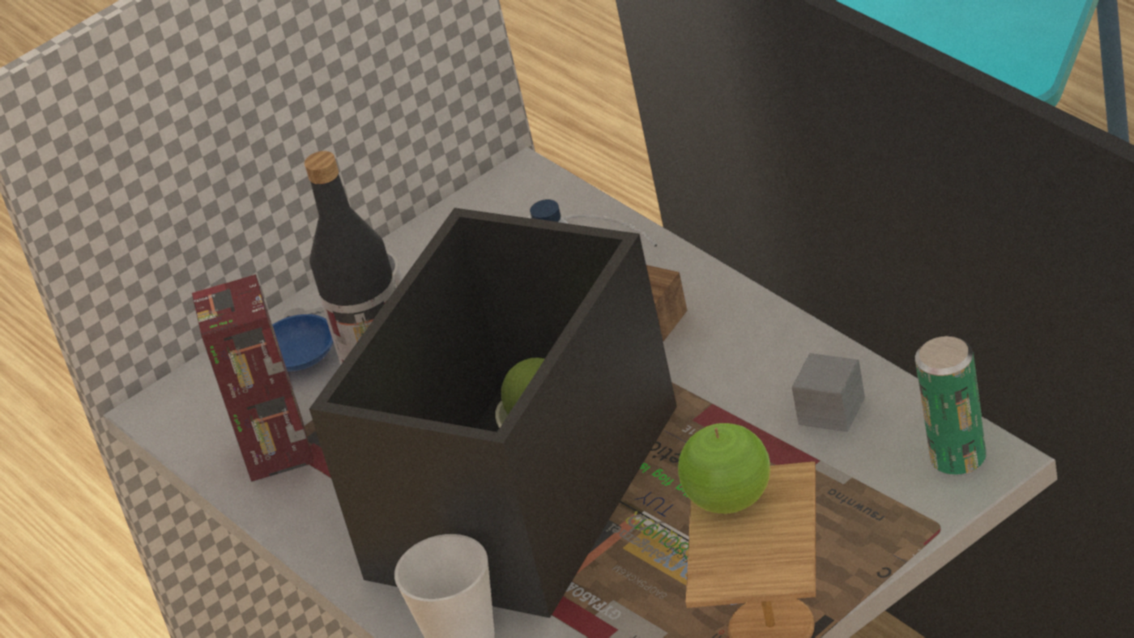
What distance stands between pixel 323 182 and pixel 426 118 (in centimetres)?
39.1

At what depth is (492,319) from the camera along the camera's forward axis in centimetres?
300.6

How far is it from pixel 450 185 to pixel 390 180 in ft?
0.282

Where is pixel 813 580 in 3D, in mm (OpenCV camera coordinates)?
(211, 224, 2592)

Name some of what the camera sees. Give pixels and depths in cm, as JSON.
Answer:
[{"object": "can", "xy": [951, 406], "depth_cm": 278.2}, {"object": "bowl", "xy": [303, 340], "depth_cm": 317.9}]

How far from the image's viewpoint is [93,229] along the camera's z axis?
120.06 inches

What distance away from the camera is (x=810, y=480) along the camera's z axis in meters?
2.688

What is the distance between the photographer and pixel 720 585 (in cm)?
260.7

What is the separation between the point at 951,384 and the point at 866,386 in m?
0.206

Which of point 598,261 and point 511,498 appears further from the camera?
point 598,261

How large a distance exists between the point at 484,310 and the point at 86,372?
43.5 centimetres

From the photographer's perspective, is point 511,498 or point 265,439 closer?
point 511,498

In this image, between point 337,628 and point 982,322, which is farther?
point 337,628

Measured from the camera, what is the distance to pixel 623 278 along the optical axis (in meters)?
2.836

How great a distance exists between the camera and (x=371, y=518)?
110.76 inches

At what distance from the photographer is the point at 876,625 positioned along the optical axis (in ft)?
11.976

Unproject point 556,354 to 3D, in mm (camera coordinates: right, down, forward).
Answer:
(-9, 32, 2740)

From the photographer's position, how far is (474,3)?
324.9 cm
